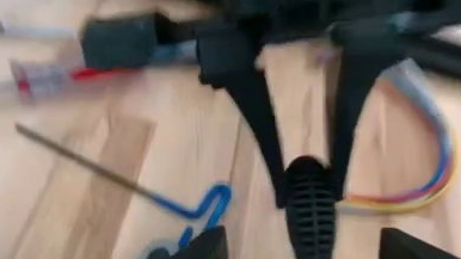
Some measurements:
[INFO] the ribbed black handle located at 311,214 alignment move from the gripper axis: right by 0.9cm, down by 2.8cm
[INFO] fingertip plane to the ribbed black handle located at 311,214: 7.7cm
